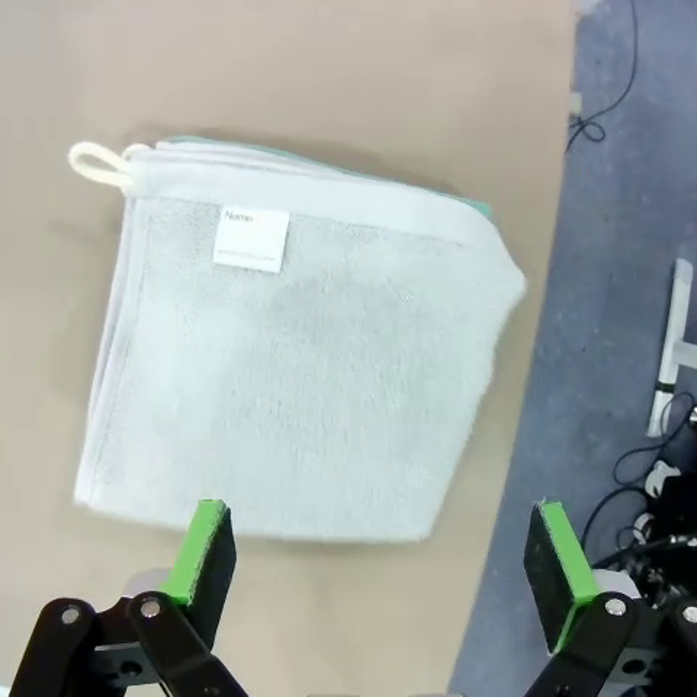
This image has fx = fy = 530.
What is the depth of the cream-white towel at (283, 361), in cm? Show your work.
True span ≈ 19.0 cm
Edge pixels: (267, 536), (302, 158)
Span in the image = √((302 - 267)² + (536 - 158)²) = 380 px
Distance = focal length × true span / span in the image = 530 × 19.0 / 380 = 26.5 cm
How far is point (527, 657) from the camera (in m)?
1.48
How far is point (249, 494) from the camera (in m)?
0.25
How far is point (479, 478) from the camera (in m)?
0.31
